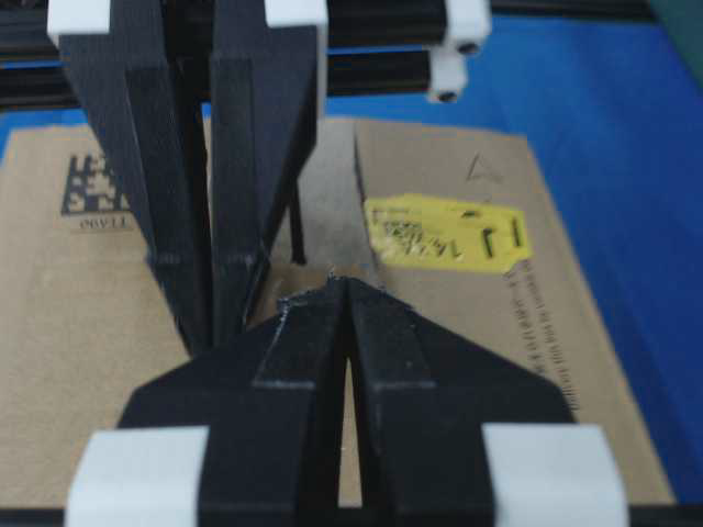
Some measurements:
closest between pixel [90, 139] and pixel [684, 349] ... pixel [90, 139]
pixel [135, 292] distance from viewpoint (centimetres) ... 23
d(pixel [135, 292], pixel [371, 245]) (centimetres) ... 8
